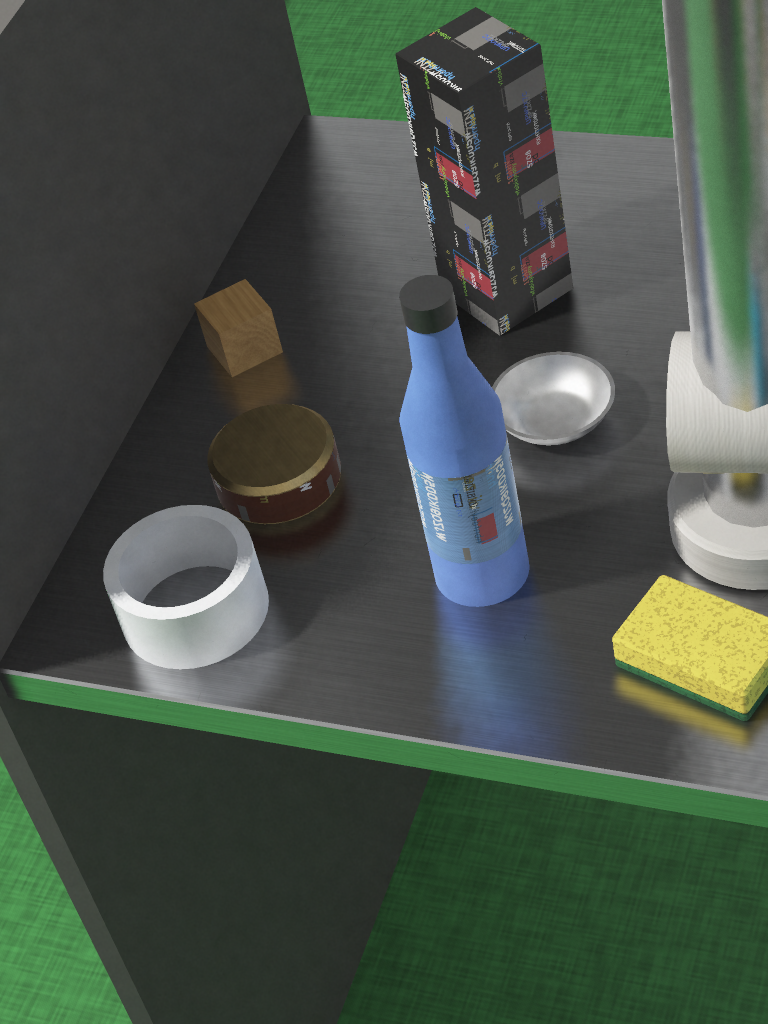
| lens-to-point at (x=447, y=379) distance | 1.2 meters |
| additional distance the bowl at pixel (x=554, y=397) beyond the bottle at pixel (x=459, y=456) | 0.2 meters |
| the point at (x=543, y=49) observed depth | 3.1 meters |
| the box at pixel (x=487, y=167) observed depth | 1.4 meters |
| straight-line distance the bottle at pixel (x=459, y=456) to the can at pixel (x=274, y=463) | 0.2 meters |
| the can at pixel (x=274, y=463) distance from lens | 1.4 meters |
